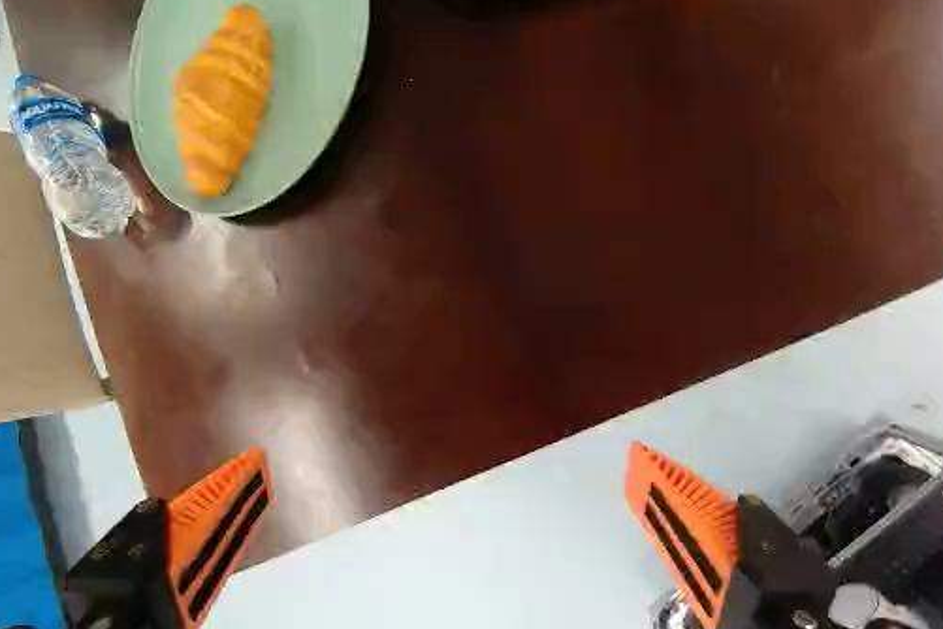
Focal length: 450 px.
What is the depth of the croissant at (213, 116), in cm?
33.0
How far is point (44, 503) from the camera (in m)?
1.734
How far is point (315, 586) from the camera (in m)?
1.242
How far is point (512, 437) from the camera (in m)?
0.284
